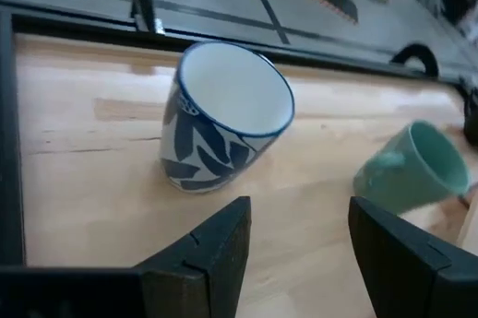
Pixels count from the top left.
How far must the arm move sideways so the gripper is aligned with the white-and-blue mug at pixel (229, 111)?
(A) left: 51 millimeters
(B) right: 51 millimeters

(A) left: 51 millimeters

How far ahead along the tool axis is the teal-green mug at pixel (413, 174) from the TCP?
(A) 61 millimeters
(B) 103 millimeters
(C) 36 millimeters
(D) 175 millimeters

(D) 175 millimeters

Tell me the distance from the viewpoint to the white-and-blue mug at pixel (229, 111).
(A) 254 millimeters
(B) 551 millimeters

(A) 254 millimeters

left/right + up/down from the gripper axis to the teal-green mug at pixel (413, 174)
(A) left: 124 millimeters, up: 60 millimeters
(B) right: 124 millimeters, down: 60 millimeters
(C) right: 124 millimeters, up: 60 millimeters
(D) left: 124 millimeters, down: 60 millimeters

(B) right: 124 millimeters, down: 60 millimeters

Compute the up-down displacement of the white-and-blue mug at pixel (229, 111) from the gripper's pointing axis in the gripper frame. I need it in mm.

Up: 6 millimeters.

